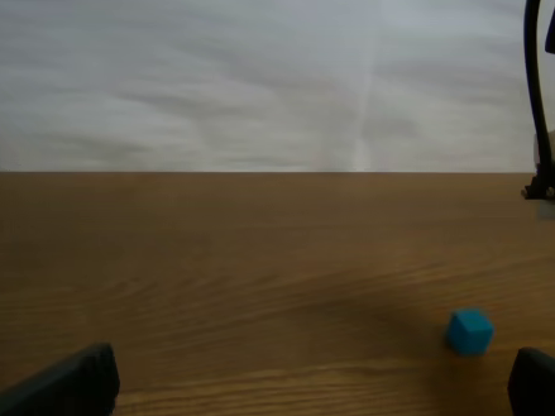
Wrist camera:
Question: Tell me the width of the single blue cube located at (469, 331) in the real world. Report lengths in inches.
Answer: 1.5

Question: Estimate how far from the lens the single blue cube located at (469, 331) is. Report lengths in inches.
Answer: 13.4

